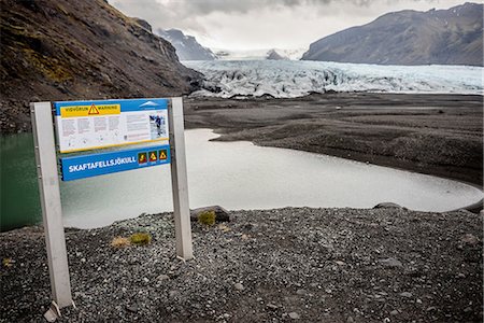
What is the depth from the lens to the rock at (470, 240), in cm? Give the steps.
Opposite edges: (460, 239), (478, 239)
True span across the line of sight ~ 31.9 cm
Span in pixels = 478 - 460 = 18 px
Focal length ~ 390 px
Depth = focal length * true span / span in pixels = 390 * 31.9 / 18 = 691.2 cm
